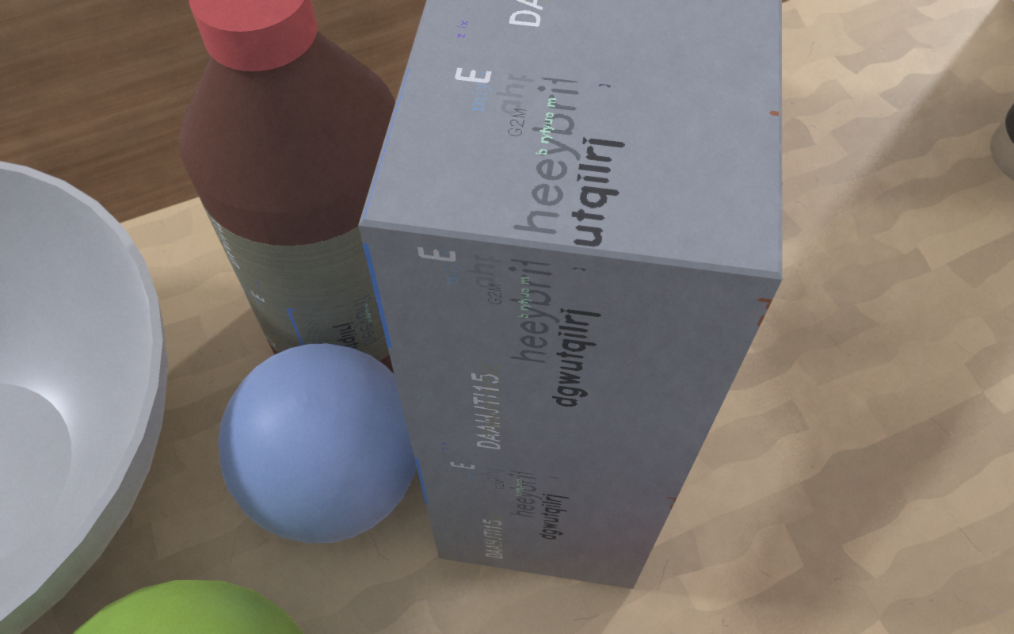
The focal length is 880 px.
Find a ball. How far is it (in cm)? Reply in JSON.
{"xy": [317, 444], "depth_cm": 26.7}
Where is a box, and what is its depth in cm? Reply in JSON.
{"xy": [573, 262], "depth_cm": 14.4}
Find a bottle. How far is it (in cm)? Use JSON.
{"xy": [288, 169], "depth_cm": 24.5}
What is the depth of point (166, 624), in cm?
23.3
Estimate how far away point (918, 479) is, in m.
0.328
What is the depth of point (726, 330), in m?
0.155
